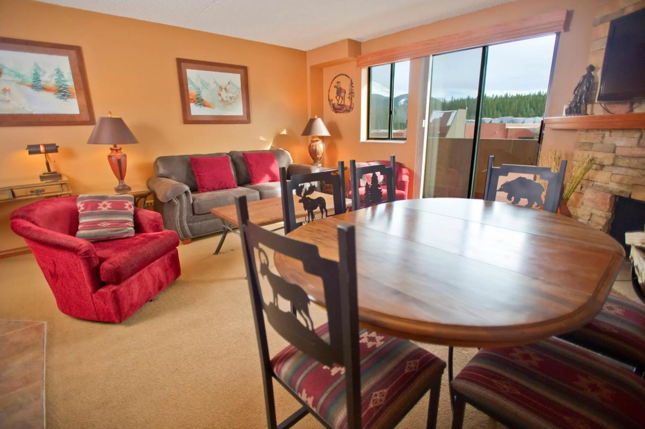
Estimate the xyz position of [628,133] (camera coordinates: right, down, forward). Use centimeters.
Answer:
(239, -63, 233)

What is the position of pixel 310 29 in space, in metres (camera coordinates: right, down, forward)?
(-0.16, -2.43, 3.92)

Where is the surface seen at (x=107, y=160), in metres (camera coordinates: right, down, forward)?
(-2.53, -0.63, 3.50)

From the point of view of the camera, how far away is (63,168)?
3.26 metres

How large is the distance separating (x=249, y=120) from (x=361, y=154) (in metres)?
1.84

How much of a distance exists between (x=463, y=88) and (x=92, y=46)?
4325mm

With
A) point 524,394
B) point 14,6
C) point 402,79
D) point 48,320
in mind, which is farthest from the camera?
point 402,79

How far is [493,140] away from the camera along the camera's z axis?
3.70 metres

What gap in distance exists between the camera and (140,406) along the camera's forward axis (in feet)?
4.54

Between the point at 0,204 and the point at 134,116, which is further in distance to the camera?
the point at 134,116

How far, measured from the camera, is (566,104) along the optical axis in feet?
9.50

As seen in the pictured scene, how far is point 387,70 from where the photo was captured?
4.46 metres

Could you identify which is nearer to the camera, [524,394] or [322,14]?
[524,394]

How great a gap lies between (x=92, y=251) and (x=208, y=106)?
9.61ft

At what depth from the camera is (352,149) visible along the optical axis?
16.4 ft

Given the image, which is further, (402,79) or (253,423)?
(402,79)

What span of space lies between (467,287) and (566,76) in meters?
3.22

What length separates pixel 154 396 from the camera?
4.72 feet

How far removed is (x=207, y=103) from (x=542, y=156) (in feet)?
13.6

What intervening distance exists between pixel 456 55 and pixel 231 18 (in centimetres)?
277

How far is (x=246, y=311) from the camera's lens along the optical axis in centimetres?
209

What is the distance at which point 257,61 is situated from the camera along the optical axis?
14.8 ft

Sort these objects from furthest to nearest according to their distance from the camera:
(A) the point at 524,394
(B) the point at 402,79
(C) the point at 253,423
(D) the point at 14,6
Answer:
(B) the point at 402,79 > (D) the point at 14,6 > (C) the point at 253,423 > (A) the point at 524,394
